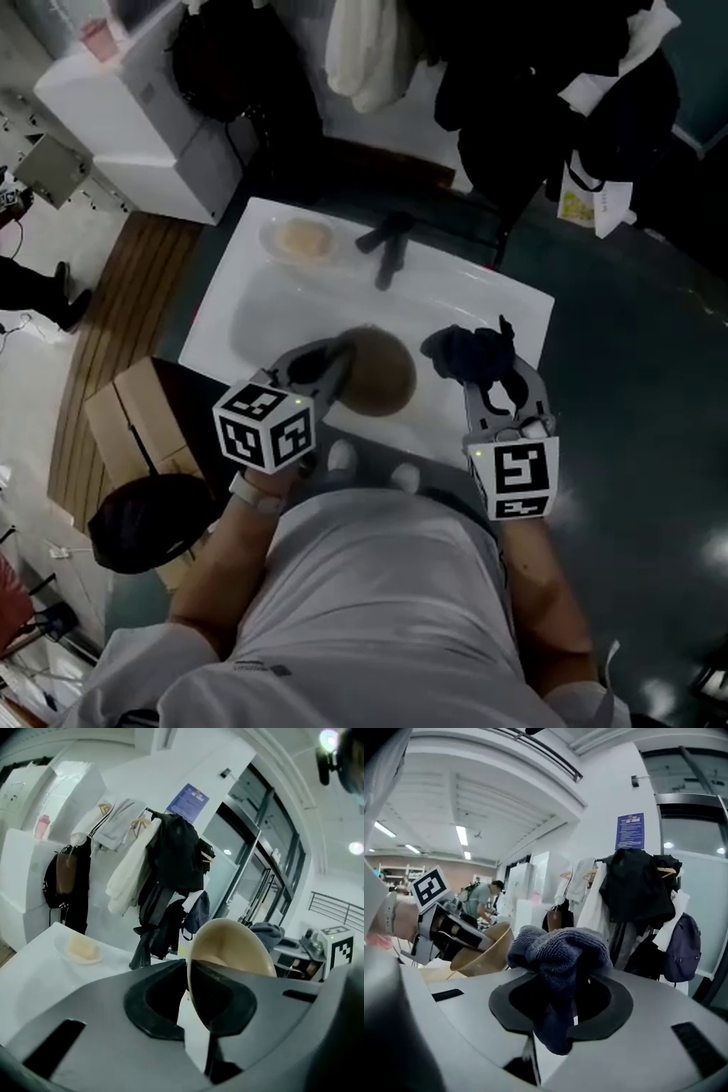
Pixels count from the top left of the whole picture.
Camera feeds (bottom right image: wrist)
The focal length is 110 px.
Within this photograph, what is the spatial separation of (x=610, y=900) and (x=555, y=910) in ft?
2.126

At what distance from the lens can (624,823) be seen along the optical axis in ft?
2.495

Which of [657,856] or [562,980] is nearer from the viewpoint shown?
[562,980]

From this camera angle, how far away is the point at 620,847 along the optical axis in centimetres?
82.4

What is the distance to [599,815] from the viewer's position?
1008 millimetres

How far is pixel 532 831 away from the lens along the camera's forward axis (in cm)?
238.3

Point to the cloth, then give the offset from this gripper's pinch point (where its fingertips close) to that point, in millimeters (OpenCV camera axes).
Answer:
(559, 962), offset (-1, -15, -34)

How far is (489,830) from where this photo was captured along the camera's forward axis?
2308 mm

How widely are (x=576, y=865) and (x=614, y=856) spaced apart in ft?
1.433

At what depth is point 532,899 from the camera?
1.319 meters

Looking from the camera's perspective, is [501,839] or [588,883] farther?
[501,839]

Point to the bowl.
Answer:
(484, 951)

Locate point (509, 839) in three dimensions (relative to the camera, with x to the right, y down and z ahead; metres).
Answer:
(-1.137, -2.072, 2.832)

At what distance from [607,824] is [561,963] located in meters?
1.515

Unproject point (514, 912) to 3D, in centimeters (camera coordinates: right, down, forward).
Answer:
(-56.4, 4.4, 191.1)

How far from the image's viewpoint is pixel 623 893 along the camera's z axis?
1.652 ft

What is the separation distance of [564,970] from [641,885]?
63.0 centimetres

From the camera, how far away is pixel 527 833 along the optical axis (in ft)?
8.106
